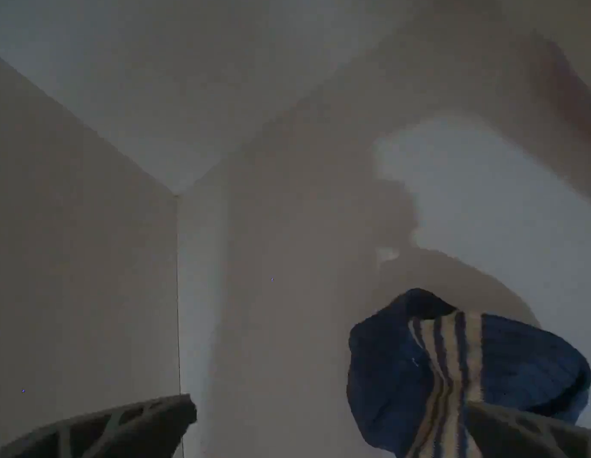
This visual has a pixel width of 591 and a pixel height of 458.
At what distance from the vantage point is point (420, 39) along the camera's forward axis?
436 millimetres

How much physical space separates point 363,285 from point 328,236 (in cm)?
6.8

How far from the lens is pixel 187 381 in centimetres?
37.9

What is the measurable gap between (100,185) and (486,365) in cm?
41.3

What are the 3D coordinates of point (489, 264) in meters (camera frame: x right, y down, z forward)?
(0.124, 0.020, 0.256)

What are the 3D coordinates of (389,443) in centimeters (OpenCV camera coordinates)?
(5.0, 11.3, 20.5)

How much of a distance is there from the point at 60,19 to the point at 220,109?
187 mm

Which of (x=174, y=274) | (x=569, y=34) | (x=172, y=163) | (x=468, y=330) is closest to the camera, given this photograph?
(x=468, y=330)

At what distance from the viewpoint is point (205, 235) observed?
1.594 ft

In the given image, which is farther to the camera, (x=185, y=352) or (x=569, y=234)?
(x=185, y=352)

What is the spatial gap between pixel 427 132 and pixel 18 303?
1.144 ft

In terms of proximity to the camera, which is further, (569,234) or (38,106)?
(38,106)

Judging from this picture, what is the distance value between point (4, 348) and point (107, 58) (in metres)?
0.31

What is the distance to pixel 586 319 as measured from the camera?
7.98 inches

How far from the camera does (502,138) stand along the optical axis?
0.997 ft

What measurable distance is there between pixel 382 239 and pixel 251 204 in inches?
7.23

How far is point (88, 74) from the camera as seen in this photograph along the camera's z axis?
44.0 centimetres

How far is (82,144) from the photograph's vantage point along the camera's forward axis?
0.45 m

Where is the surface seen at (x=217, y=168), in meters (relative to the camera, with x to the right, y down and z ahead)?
(-0.100, -0.079, 0.548)

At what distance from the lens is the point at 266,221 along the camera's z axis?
428mm

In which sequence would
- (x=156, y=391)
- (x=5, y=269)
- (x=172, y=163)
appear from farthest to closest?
(x=172, y=163)
(x=156, y=391)
(x=5, y=269)

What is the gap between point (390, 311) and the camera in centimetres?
23.8

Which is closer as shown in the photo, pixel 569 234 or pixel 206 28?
pixel 569 234
